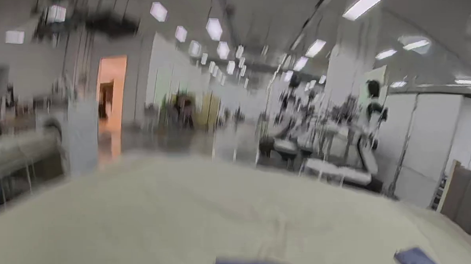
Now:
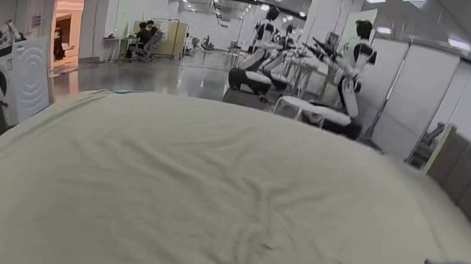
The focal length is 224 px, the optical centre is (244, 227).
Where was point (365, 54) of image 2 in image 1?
[377, 111]
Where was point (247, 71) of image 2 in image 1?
[275, 139]
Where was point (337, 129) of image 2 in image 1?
[357, 186]
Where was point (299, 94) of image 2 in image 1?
[324, 158]
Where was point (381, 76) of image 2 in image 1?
[396, 130]
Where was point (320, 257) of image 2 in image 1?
[320, 260]
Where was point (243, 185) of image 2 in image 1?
[266, 219]
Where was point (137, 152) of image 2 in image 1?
[190, 196]
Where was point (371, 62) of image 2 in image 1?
[383, 118]
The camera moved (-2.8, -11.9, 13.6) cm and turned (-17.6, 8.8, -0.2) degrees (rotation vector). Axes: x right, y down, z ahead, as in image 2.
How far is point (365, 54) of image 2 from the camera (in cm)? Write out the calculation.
Match in image 1: (377, 111)
Lens distortion: too large to triangulate
Depth by eye: about 164.3 cm
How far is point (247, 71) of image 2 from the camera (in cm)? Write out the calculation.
Match in image 1: (275, 139)
Lens distortion: too large to triangulate
Depth by eye: about 306.0 cm
